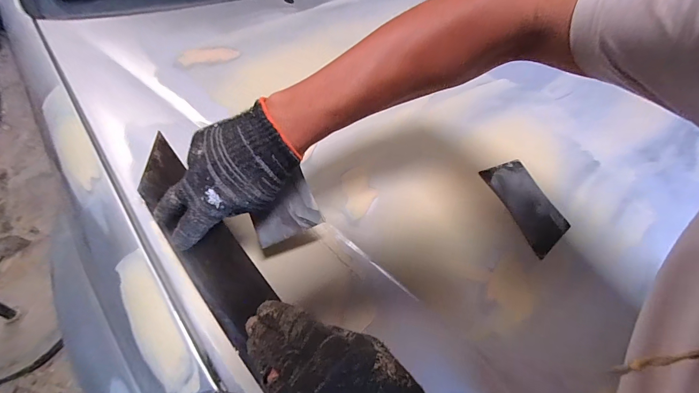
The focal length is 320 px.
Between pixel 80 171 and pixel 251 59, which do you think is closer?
pixel 80 171

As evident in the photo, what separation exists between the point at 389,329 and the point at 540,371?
0.16m

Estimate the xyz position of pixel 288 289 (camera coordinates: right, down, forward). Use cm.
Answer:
(-6.7, 10.1, 35.0)

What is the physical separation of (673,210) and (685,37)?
0.37 metres

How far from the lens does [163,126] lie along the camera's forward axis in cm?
43.7

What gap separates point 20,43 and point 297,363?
28.35 inches

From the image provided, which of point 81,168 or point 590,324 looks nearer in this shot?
point 590,324

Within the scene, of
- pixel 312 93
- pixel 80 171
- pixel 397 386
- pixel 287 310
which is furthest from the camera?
pixel 80 171

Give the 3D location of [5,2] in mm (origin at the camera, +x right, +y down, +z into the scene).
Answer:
(-595, -335, 556)

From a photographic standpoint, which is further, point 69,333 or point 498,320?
point 69,333

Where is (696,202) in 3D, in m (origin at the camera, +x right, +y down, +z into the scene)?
(0.489, 0.008, 0.454)

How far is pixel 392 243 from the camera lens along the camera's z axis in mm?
390

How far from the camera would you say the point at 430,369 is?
0.32m

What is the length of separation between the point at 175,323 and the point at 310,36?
0.52 m

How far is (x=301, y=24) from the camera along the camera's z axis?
0.62m

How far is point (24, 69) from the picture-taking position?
0.53 m

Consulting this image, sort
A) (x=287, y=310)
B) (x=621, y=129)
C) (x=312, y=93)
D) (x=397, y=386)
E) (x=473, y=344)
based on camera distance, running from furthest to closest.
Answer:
1. (x=621, y=129)
2. (x=473, y=344)
3. (x=312, y=93)
4. (x=287, y=310)
5. (x=397, y=386)

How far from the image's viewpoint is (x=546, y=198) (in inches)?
16.80

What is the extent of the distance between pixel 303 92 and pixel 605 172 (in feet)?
1.48

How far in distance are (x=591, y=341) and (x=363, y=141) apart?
0.35 meters

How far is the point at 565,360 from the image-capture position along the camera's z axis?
13.40 inches

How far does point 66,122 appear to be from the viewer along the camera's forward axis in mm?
445

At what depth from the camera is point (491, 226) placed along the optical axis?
0.41 m
